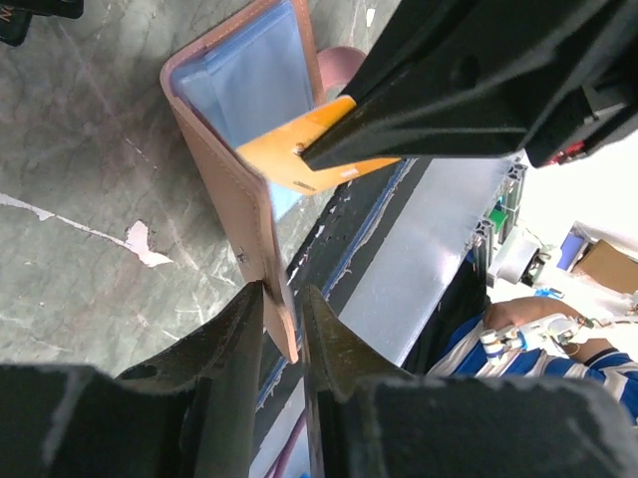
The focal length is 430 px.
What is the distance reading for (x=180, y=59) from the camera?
15.7cm

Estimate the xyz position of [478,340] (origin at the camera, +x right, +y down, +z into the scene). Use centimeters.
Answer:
(39.0, 24.8, 106.5)

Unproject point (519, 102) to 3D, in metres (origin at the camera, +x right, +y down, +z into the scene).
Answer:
(0.063, -0.043, 0.138)

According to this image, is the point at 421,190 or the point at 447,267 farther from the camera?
the point at 447,267

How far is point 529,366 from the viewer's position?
3.431 ft

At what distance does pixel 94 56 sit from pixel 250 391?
11.6cm

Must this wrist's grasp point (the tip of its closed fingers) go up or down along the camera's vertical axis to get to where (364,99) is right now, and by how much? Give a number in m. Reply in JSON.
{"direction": "up", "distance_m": 0.064}

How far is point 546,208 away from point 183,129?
239.5cm

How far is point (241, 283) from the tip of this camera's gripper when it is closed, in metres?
0.12

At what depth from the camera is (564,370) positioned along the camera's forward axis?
103.0 centimetres

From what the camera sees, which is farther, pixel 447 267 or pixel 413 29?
pixel 447 267

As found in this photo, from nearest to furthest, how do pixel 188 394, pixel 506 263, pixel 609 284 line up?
1. pixel 188 394
2. pixel 506 263
3. pixel 609 284

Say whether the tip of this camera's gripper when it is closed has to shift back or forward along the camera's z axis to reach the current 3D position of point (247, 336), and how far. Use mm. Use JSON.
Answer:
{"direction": "back", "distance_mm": 44}

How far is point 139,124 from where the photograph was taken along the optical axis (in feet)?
0.52

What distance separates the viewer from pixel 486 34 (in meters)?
0.10

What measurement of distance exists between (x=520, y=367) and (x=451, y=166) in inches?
29.71

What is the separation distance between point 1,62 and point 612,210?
2233 millimetres

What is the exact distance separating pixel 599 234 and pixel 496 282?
1.50 metres

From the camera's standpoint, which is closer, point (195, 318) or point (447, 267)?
point (195, 318)

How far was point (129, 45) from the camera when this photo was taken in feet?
0.47

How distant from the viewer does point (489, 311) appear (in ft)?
3.58

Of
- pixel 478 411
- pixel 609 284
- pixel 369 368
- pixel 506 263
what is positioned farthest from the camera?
pixel 609 284

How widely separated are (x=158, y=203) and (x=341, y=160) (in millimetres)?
81

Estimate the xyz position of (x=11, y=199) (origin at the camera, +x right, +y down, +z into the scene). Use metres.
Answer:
(-0.099, -0.013, 0.134)

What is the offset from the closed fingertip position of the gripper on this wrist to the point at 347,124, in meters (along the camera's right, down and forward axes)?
(0.022, -0.058, 0.000)

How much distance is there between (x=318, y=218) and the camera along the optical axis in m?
0.30

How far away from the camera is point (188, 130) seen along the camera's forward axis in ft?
0.51
